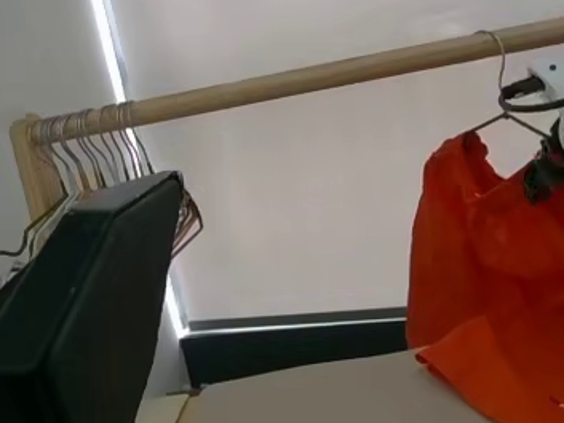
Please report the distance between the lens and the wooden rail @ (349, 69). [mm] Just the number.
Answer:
647
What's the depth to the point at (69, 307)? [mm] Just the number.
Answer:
68
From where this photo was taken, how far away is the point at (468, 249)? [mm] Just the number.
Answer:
664
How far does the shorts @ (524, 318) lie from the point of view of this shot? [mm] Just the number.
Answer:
610
